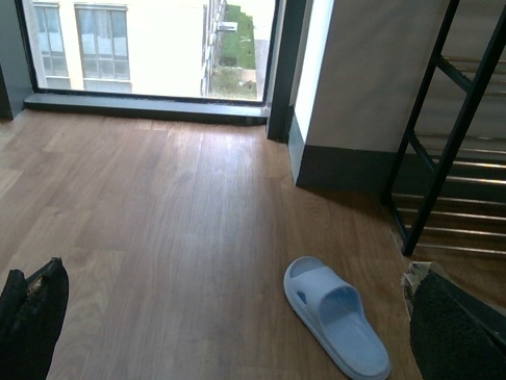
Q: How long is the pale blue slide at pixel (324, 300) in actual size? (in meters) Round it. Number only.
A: 0.25
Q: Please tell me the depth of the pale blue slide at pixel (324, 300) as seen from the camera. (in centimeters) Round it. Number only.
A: 71
